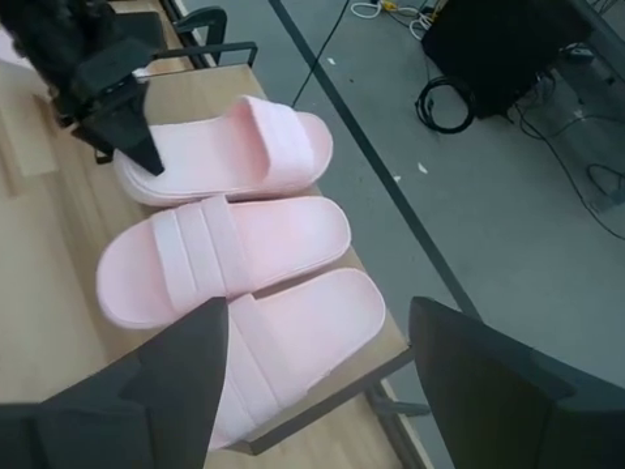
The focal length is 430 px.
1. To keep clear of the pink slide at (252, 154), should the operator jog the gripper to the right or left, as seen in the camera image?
right
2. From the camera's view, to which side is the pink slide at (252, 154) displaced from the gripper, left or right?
left
